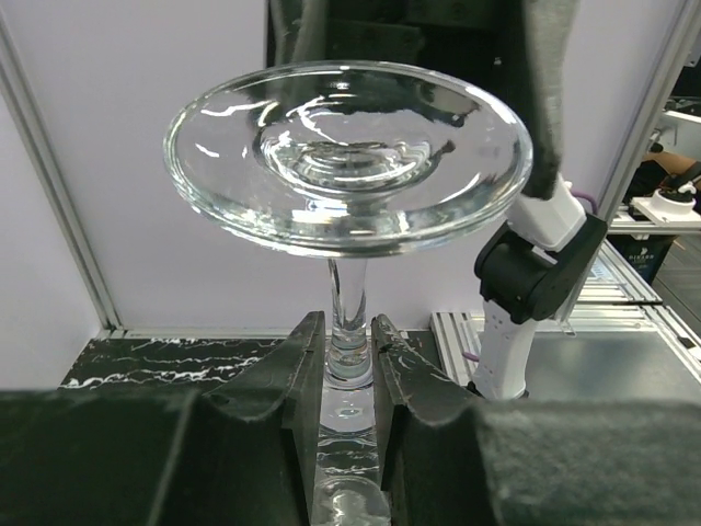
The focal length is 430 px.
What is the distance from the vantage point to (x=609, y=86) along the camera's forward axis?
2.285 feet

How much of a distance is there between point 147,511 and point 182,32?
29.99 inches

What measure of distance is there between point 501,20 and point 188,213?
760 mm

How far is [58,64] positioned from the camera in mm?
664

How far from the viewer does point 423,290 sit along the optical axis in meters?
0.96

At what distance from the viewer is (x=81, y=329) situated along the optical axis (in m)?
0.88

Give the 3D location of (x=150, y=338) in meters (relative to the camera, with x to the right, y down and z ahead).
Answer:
(-0.431, 0.152, 0.909)

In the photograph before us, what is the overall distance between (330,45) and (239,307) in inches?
33.35

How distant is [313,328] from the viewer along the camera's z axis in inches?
4.85

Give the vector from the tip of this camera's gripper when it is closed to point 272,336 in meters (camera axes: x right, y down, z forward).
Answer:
(-0.170, 0.132, 0.773)

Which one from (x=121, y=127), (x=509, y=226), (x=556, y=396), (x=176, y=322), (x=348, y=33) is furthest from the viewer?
(x=176, y=322)

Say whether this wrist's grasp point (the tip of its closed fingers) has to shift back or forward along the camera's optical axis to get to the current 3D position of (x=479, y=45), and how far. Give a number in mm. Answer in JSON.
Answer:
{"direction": "forward", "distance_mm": 27}

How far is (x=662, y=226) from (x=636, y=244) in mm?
214

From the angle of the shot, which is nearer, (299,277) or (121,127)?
(121,127)

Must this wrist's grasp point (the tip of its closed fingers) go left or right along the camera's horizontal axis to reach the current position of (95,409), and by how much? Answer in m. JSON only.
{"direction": "left", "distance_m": 0.018}

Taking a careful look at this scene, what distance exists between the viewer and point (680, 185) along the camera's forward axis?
4.277 ft

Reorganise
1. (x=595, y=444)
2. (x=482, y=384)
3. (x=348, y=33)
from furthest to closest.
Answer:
(x=482, y=384)
(x=348, y=33)
(x=595, y=444)

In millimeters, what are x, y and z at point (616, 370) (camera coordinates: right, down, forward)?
(543, 214, 869)

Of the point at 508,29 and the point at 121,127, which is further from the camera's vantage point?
the point at 121,127

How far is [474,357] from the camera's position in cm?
86.9

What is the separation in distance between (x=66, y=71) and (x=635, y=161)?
38.38 inches

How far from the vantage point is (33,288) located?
0.73 metres

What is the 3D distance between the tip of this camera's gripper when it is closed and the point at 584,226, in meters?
0.38

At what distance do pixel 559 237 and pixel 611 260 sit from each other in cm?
92.6

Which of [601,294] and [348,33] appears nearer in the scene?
[348,33]

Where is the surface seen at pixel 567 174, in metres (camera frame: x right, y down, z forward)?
(0.400, -0.171, 0.787)

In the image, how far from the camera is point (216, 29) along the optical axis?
0.65 meters
